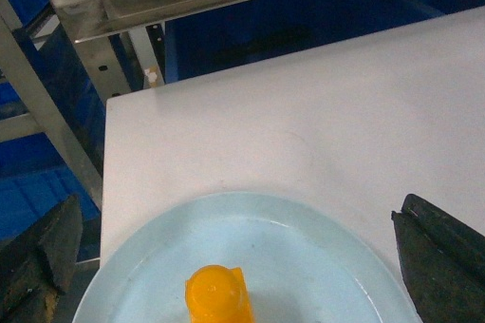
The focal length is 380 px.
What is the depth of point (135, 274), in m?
0.243
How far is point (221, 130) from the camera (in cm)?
32.9
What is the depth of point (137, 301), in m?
0.231
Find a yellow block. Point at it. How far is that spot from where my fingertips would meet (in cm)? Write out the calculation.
Where the fingertips would meet: pixel (234, 214), depth ≈ 10.0 cm
Yellow block: pixel (222, 310), depth ≈ 16.6 cm
Ahead = object depth − fingertip depth = 16.6 − 10.0 = 6.6 cm
Right of the fingertips ≈ 0.1 cm
Down from the fingertips ≈ 5.7 cm
Distance = √(ahead² + right² + down²) = √(6.6² + 0.1² + 5.7²) = 8.7 cm
